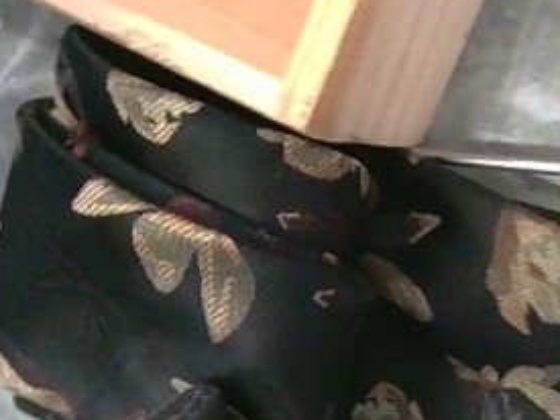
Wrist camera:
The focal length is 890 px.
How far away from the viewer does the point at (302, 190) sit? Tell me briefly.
It's about 6 inches away.
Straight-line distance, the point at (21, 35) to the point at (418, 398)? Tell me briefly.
Close to 5 inches.
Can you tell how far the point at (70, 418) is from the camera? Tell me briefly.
About 6 inches from the camera.
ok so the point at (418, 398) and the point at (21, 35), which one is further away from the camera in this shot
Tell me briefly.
The more distant is the point at (21, 35).
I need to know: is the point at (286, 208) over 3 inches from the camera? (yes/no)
yes
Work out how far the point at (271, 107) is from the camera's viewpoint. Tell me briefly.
5 inches.
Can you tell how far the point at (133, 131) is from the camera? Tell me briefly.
About 6 inches from the camera.
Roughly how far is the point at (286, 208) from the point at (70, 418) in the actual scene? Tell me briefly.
Estimated: 2 inches.
